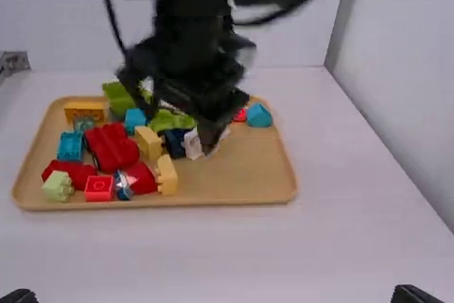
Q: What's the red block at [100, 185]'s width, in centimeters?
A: Approximately 3.4 cm.
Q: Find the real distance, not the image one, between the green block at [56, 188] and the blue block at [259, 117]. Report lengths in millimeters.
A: Around 335 mm.
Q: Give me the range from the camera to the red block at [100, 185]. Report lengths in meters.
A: I'd estimate 0.471 m.
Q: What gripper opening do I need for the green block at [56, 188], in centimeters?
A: About 3.4 cm across.
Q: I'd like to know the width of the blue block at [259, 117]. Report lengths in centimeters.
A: About 3.9 cm across.
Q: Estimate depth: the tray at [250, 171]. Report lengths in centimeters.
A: The depth is 53.8 cm.
